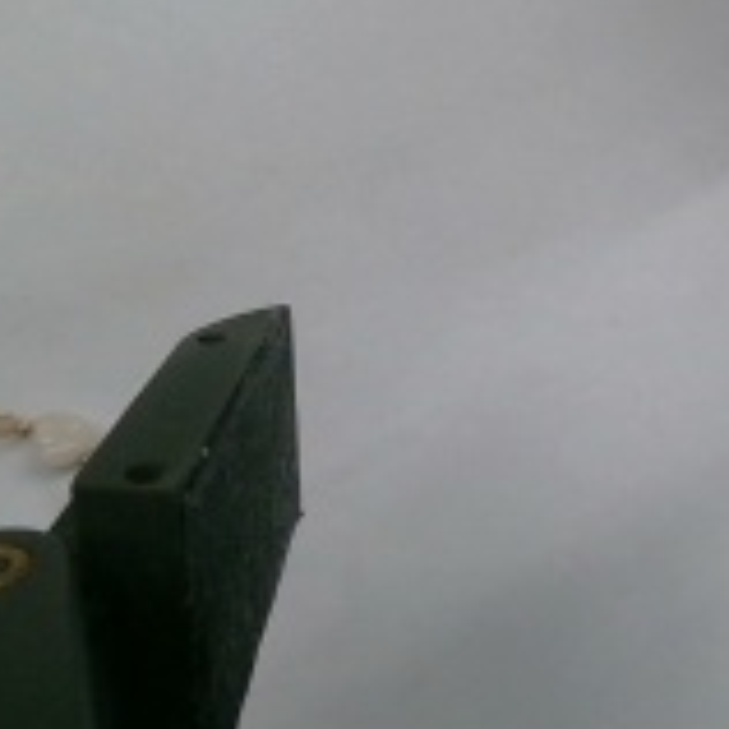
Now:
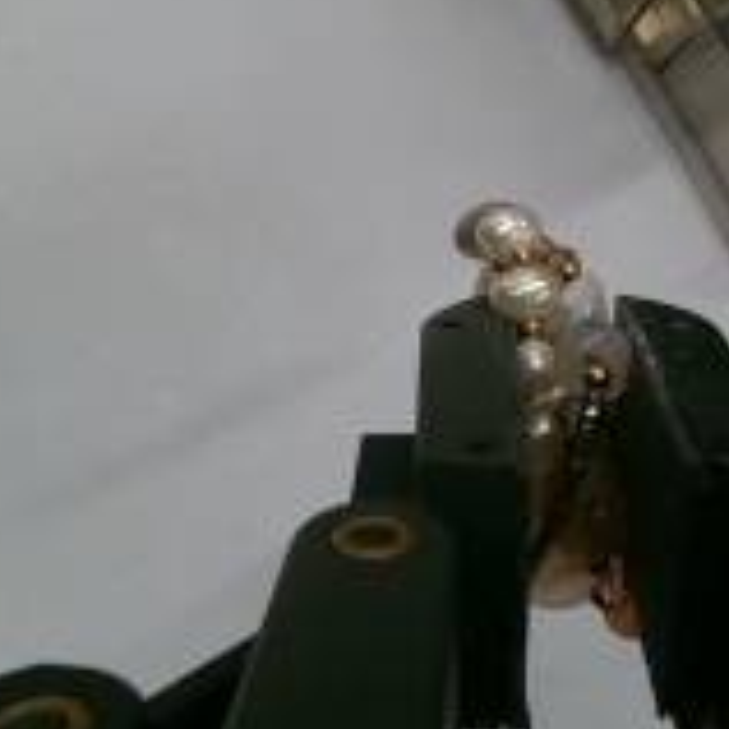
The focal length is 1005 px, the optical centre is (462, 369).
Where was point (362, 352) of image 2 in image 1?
[488, 353]
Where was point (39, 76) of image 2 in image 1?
[93, 21]
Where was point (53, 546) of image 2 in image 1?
hidden
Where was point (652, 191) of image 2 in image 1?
out of view
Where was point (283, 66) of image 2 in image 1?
out of view
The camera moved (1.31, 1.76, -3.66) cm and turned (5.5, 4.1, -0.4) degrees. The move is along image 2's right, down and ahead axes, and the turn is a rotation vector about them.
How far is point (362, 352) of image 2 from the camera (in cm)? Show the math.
In image 1: (488, 353)
Lens distortion: small
Without the rotation = (488, 353) rotated by (-5.5, -4.1, 0.4) degrees = (416, 450)
Shift in y = 450 − 352 = 98 px
Pixels from centre = 450 − 369 = 81 px
Depth = (focal length × move down − pixels from centre × move ahead) ÷ shift = (1005 × 1.76 − 81 × (-3.66)) ÷ 98 = (1768.8 − (-296.46)) ÷ 98 = 2065.26 ÷ 98 = 21.1 cm
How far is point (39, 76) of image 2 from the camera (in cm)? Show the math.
In image 1: (93, 21)
Lens distortion: small
Without the rotation = (93, 21) rotated by (-5.5, -4.1, 0.4) degrees = (23, 115)
Shift in y = 115 − 76 = 39 px
Pixels from centre = 115 − 369 = -254 px
Depth = (focal length × move down − pixels from centre × move ahead) ÷ shift = (1005 × 1.76 − (-254) × (-3.66)) ÷ 39 = (1768.8 − 929.64) ÷ 39 = 839.16 ÷ 39 = 21.5 cm
